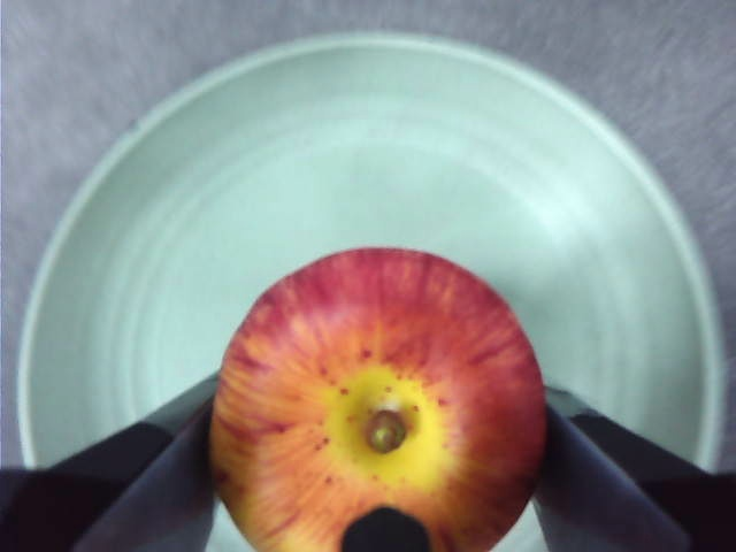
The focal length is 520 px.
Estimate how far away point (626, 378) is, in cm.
16.1
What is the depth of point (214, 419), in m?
0.098
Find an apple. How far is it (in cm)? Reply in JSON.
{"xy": [380, 385], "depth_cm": 9.2}
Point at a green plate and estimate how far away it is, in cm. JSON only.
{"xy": [313, 148], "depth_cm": 19.4}
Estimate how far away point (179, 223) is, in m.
0.192
